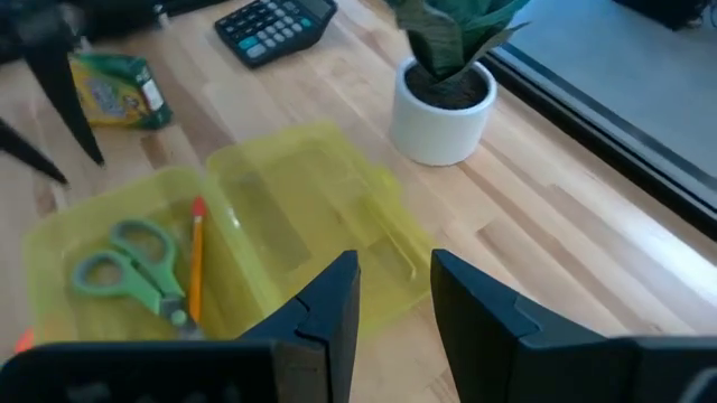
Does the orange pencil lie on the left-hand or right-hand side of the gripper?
left
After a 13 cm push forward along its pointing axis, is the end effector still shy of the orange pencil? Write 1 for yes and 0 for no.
1
